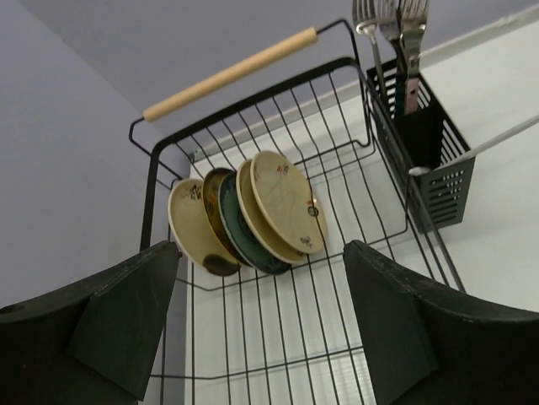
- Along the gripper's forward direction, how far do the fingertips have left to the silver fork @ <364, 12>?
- 28 cm.
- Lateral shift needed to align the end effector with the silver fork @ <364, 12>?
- 10 cm to the right.
